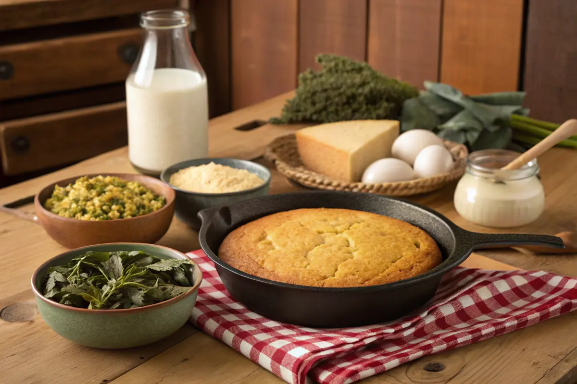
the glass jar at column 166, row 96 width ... 0.104 m
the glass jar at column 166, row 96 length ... 0.216 m
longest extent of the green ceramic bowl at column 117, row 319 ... 0.144 m
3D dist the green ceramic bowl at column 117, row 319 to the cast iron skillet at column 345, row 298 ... 0.212 m
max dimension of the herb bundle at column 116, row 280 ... 0.138 m
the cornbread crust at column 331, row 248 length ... 0.226 m
